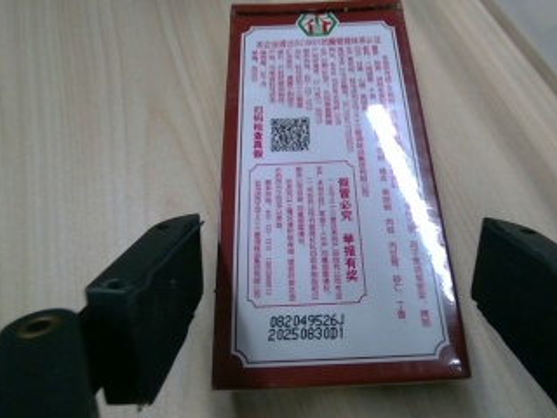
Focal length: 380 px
[request] Measure the straight-line distance from the surface at (507, 133) to the box at pixel (336, 201). No need to be exact.
[reply] 8 centimetres
[request] Give me the range from the camera to the box at pixel (336, 201). No need to be exact.
[reply] 10 centimetres
[request] The surface at (369, 171) or the surface at (507, 133), which one's closer?
[reply] the surface at (369, 171)
[request] I'd like the distance from the camera to the surface at (535, 65). No need to be exact.
[reply] 14 centimetres
[request] Does the surface at (488, 347) sit beyond the 22 centimetres mark from the camera? Write 1 for yes and 0 for no.
[reply] 0
[request] Tell me how far into the scene the surface at (63, 182) sits, measured from the camera. No need to be exact.
[reply] 13 centimetres
